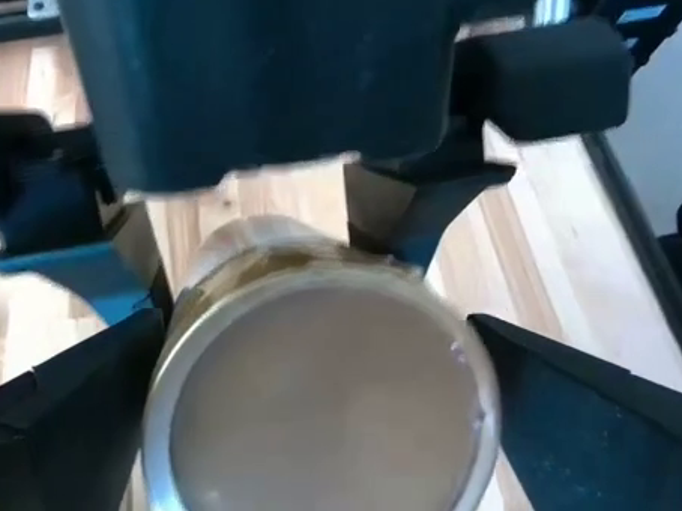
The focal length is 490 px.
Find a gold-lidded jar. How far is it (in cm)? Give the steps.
Location: (322, 402)
Opposite edges: (159, 364), (490, 364)
Size in pixels = 490 - 159 = 331 px
True size ≈ 5.8 cm
Distance from the camera = focal length × true size / size in pixels = 490 × 5.8 / 331 = 8.6 cm
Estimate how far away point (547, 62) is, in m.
0.108
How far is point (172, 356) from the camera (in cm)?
8.3
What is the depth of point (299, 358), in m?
0.085
